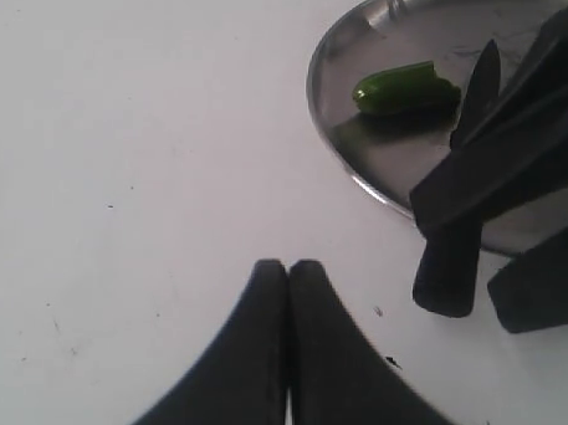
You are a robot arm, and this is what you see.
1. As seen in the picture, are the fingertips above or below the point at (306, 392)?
The fingertips appear above the point at (306, 392) in the picture.
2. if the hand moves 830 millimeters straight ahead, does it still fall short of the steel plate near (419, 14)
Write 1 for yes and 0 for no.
0
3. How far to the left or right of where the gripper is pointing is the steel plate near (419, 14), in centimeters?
Probably 9.6 centimeters to the right.
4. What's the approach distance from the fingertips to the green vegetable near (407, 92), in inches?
9.1 inches ahead.
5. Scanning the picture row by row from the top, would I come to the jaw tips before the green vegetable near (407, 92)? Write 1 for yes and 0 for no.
0.
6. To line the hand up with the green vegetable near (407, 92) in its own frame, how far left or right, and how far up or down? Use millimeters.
Move the gripper 70 millimeters to the right and 24 millimeters down.
